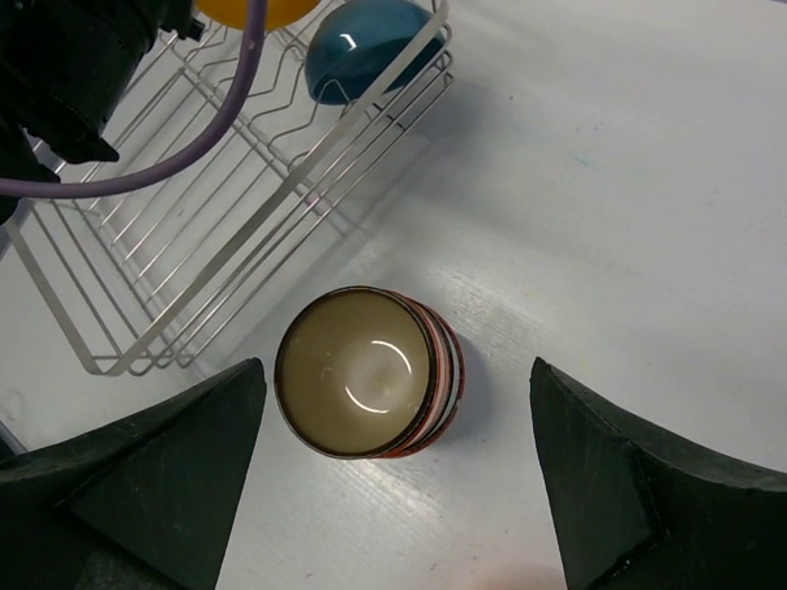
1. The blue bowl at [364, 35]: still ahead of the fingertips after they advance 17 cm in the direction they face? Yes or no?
yes
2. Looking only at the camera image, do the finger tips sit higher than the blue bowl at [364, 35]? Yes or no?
no
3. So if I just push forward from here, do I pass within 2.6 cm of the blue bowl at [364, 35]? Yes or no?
no
